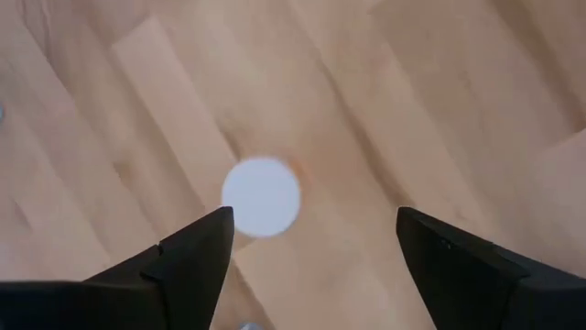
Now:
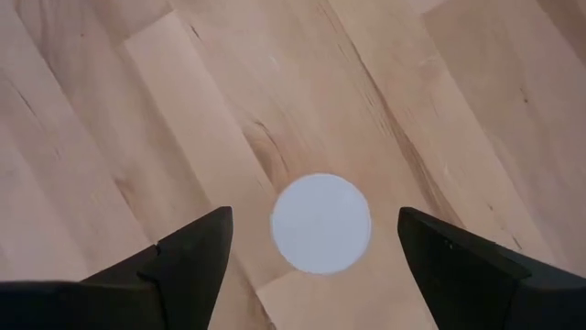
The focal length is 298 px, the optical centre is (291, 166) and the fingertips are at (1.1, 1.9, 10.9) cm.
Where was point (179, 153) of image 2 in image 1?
[163, 140]
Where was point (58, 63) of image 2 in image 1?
[60, 65]
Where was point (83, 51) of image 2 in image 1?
[79, 55]
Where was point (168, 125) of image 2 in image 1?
[153, 116]
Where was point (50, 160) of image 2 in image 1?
[60, 149]
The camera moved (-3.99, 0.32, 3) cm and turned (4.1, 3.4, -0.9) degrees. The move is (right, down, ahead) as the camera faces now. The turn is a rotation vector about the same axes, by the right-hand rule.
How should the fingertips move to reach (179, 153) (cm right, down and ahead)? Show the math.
In image 1: (163, 140)
Lens distortion: small
With the camera's turn undone = (163, 140) rotated by (-4.1, -3.4, 0.9) degrees = (142, 159)
Disparity in x = 142 − 179 = -37 px
Pixels from centre = 142 − 291 = -149 px
Depth = (focal length × move right − pixels from centre × move ahead) / disparity = (298 × (-3.99) − (-149) × 3) / (-37) = (-1189.02 − (-447)) / (-37) = -742.02 / (-37) = 20.1 cm
Right of the camera = (x − centre x) × depth / focal length = (179 − 291) × 20.1 / 298 = -7.6 cm
Down from the camera = (y − centre y) × depth / focal length = (153 − 166) × 20.1 / 298 = -0.9 cm
From the fingertips = (right, down, depth) − fingertips = (-7.6, -0.9, 20.1) − (1.1, 1.9, 10.9) = (-8.7, -2.8, 9.2) cm
Would closing now pinch that exact spot? no
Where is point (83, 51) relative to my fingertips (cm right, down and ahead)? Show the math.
In image 1: (79, 55)
Lens distortion: small, but the shift is too small to rely on once the turn is undone
Depth ≈ 19.9 cm
Right of the camera ≈ -14.0 cm
Down from the camera ≈ -7.8 cm
From the fingertips = (right, down, depth) − fingertips = (-14.0, -7.8, 19.9) − (1.1, 1.9, 10.9) = (-15.1, -9.7, 9.0) cm
Would closing now pinch that exact spot? no
